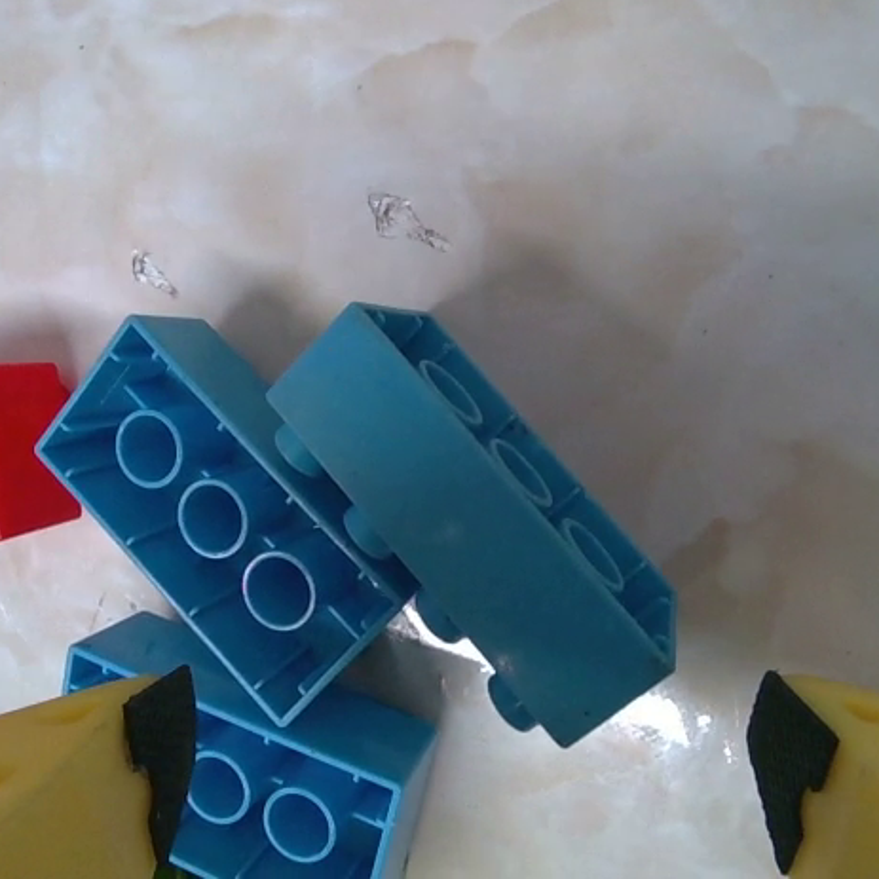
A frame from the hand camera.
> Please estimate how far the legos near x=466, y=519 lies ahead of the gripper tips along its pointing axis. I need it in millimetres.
About 14 millimetres, forward only.
